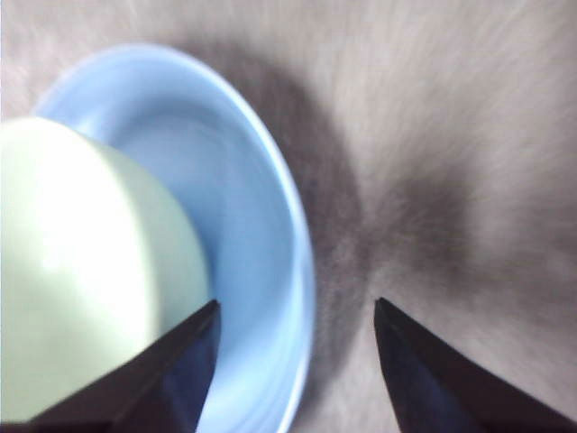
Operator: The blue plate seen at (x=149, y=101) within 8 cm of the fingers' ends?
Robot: no
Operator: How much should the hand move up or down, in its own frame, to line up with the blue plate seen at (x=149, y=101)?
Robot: 5.3 cm up
